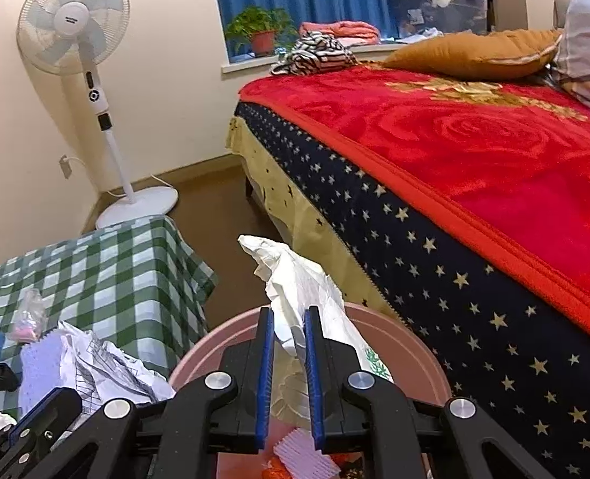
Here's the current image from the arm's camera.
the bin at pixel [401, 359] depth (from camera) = 28.8 cm
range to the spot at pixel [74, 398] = 14.1 cm
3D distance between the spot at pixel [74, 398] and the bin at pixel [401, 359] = 27.2 cm
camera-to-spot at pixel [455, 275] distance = 20.6 cm
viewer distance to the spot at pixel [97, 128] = 126.0 cm
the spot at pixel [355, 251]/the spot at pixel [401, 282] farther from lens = The spot at pixel [355, 251]
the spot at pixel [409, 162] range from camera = 28.0 cm
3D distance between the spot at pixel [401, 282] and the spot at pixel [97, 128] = 150.5 cm
